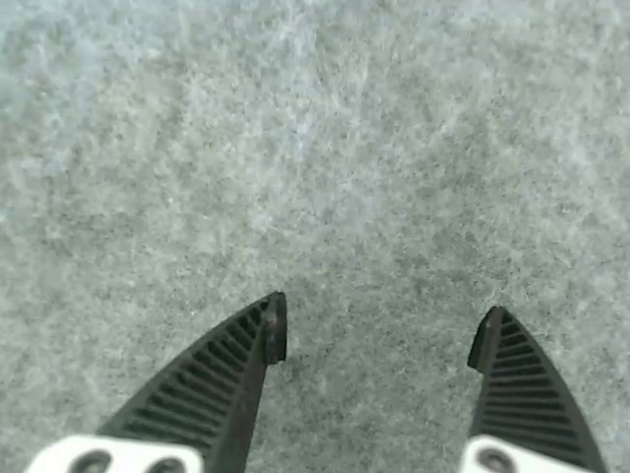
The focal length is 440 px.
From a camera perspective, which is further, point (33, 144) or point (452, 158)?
point (452, 158)

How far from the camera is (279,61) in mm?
134

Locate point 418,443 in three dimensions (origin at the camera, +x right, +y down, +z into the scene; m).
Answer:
(0.030, 0.066, 0.142)

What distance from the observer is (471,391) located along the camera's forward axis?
0.480 feet

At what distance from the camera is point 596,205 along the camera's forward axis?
16.0 centimetres

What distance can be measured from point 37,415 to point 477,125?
0.510 feet

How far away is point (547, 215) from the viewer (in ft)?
0.509

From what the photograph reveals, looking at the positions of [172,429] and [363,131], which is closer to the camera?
[172,429]

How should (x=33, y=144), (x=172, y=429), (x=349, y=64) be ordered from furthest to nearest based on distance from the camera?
1. (x=349, y=64)
2. (x=33, y=144)
3. (x=172, y=429)

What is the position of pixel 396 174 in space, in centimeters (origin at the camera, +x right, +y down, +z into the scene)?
(2.3, -2.0, 14.2)

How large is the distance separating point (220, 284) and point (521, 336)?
0.269 ft

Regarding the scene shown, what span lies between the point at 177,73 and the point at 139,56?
0.011 metres

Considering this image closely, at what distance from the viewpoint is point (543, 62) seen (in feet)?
0.512

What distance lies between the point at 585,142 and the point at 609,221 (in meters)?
0.030

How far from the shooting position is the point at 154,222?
0.124 meters

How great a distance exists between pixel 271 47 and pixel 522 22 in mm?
89

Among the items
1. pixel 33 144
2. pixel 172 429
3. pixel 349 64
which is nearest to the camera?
pixel 172 429

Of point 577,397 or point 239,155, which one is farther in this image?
point 577,397

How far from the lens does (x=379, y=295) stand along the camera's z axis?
14.0 cm

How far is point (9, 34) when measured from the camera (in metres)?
0.117

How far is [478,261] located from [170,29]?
11.8 centimetres

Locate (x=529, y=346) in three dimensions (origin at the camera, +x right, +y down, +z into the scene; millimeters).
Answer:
(50, 27, 108)

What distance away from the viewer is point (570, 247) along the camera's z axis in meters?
0.157
